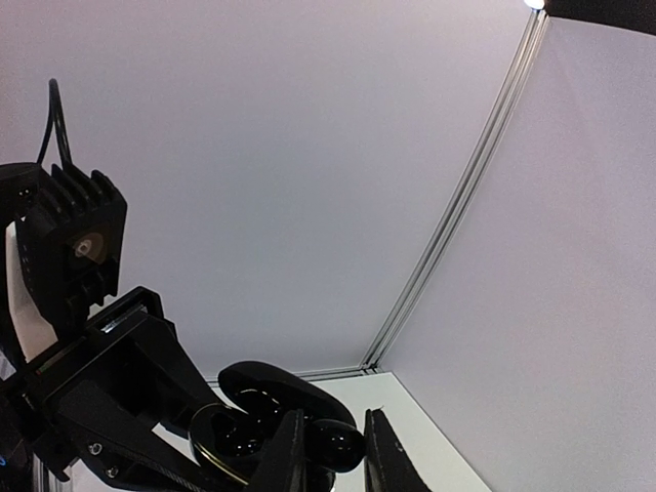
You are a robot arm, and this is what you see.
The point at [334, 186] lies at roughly 22 in from the camera.
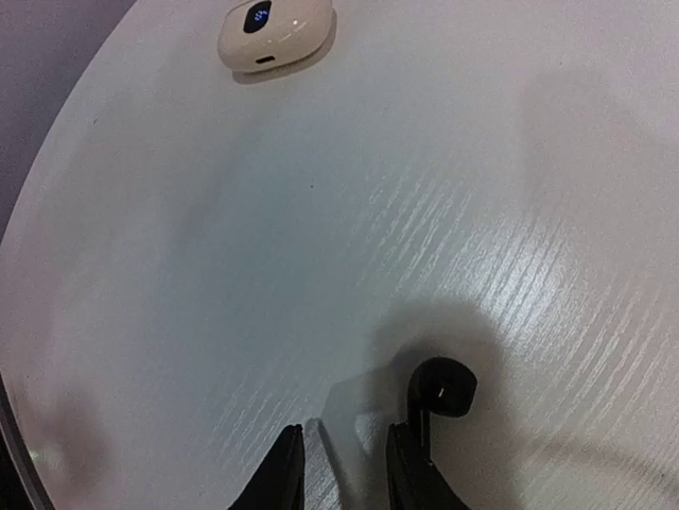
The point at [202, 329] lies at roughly 5 in from the camera.
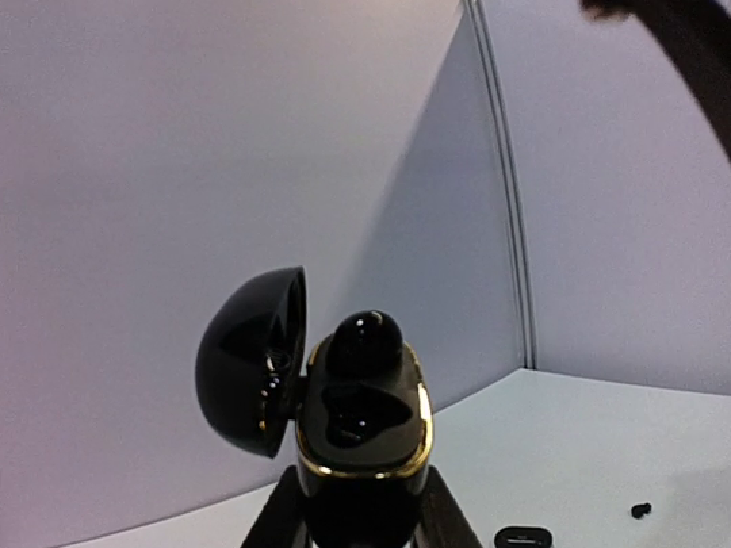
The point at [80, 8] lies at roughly 20 in from the camera.
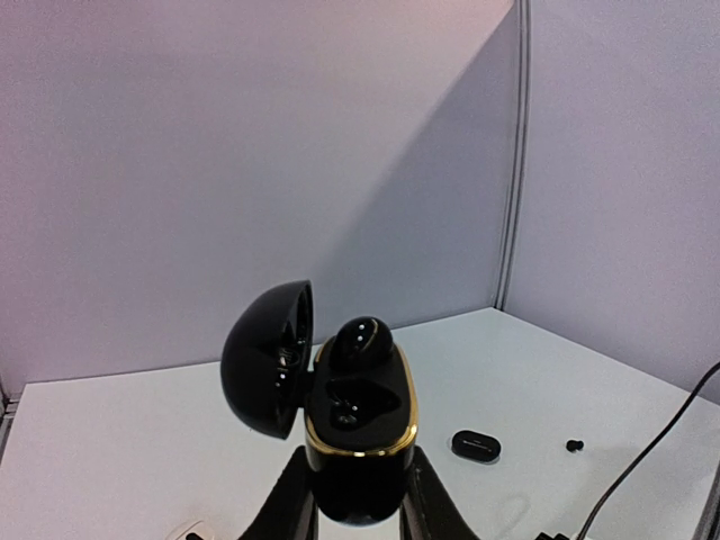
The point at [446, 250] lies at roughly 35 in from the camera.
